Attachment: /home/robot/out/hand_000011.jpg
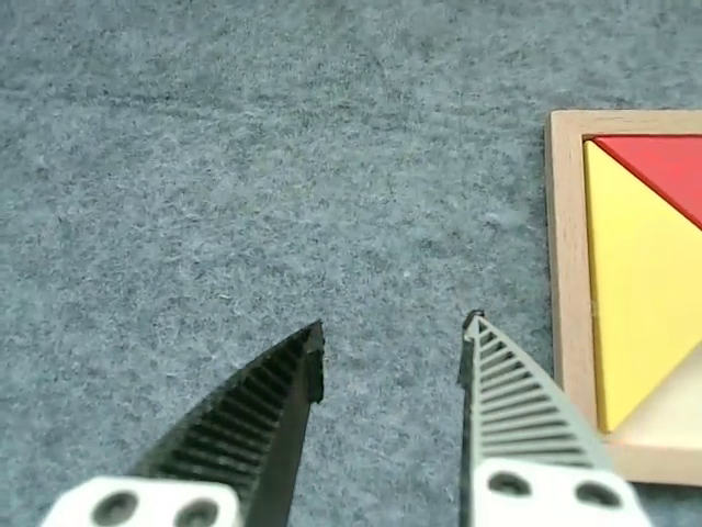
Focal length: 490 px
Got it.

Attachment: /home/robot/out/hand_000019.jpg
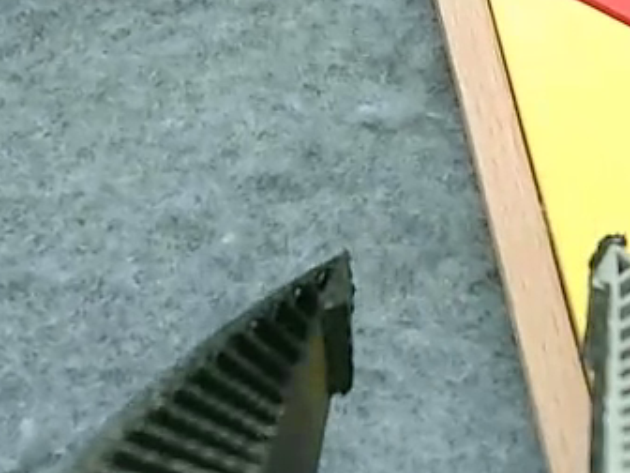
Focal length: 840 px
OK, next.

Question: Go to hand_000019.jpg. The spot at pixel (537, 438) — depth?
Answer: 0.156 m

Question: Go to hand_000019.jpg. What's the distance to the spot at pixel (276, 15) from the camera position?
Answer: 0.191 m

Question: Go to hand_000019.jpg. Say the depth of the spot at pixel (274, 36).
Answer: 0.189 m

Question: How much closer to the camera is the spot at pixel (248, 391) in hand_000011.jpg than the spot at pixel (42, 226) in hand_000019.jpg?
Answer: 0.087 m

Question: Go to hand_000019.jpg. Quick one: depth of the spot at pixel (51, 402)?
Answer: 0.176 m

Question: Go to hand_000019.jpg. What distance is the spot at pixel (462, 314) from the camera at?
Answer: 0.165 m

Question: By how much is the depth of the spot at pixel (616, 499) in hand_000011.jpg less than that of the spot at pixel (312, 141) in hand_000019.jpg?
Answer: 0.108 m

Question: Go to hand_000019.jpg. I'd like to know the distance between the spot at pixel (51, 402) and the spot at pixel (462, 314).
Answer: 0.082 m

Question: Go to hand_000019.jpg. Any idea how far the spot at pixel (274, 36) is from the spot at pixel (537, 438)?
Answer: 0.101 m

